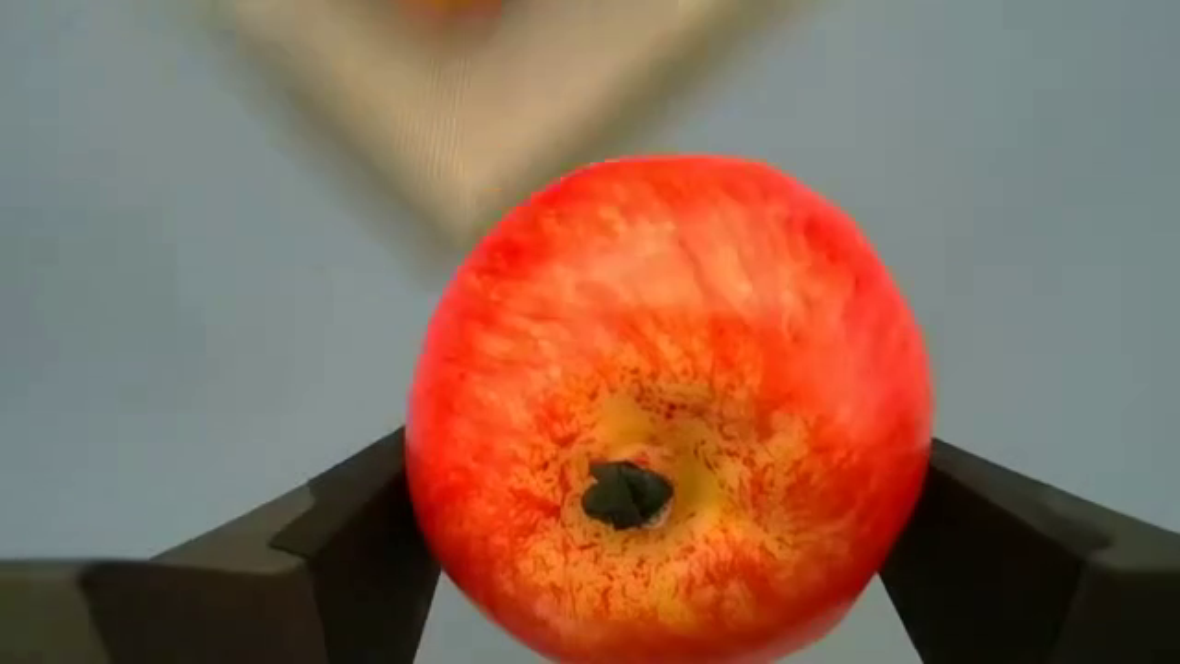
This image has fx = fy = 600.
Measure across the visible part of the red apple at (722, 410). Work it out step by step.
Physical size ~ 6.7 cm
Edge pixels: (410, 410), (932, 410)
Size in the image = 932 - 410 = 522 px
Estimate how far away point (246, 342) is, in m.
0.22
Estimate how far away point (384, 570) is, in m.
0.08
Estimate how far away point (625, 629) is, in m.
0.07
